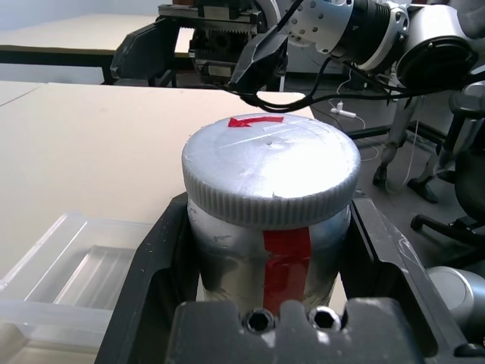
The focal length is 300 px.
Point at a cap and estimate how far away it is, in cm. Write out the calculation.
Position in the image: (261, 171)
Opposite edges: (183, 171), (358, 171)
Apparent span = 358 - 183 = 175 px
Real span: about 4.8 cm
Distance = focal length * real span / apparent span = 300 * 4.8 / 175 = 8.2 cm
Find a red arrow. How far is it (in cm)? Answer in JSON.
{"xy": [243, 123], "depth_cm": 10.8}
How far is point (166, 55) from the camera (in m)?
0.227
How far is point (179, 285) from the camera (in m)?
0.083
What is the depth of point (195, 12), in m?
0.222
